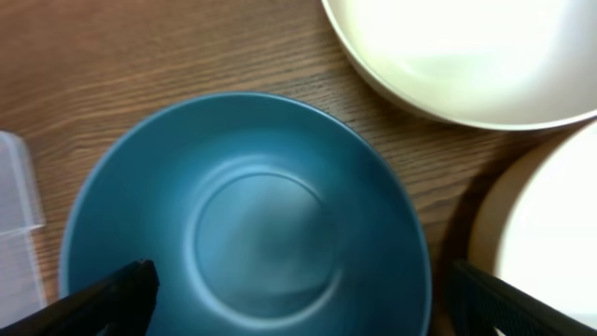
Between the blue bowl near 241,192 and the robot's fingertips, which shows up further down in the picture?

The robot's fingertips

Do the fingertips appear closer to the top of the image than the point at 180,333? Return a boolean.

True

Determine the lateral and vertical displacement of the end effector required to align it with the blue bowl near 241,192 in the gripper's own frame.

3.6 cm left, then 2.7 cm down

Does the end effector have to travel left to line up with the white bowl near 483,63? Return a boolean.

False

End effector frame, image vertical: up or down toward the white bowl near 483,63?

Up

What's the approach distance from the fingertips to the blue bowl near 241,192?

Around 10.1 cm

